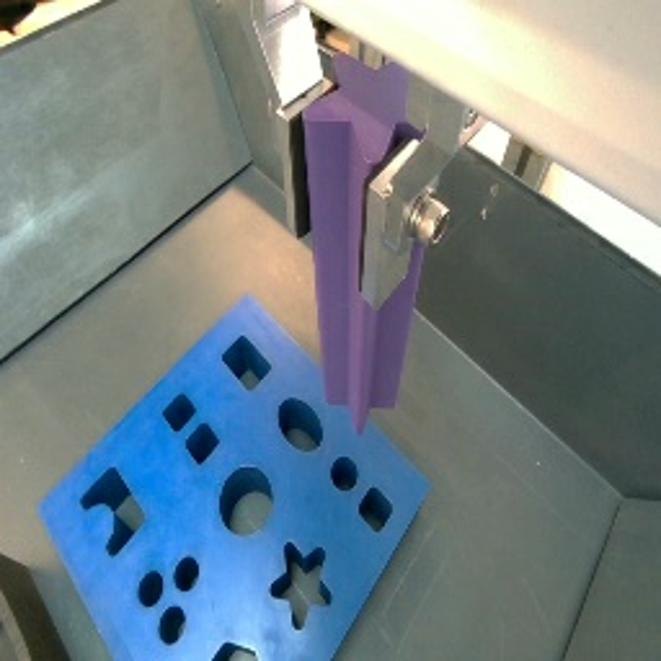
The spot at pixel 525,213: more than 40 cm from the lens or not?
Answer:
no
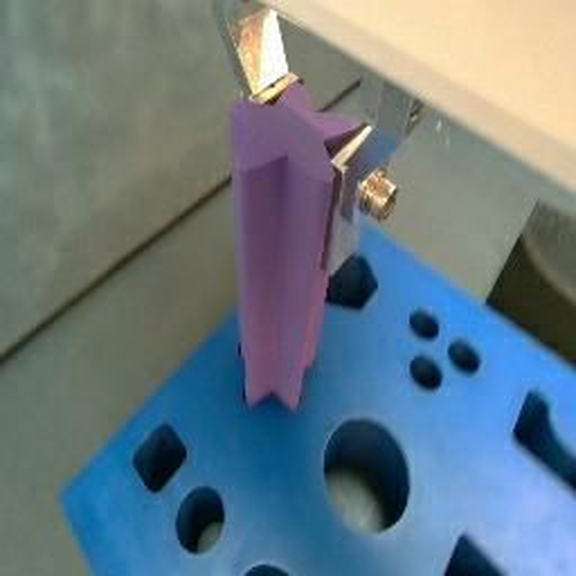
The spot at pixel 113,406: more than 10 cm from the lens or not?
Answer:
yes
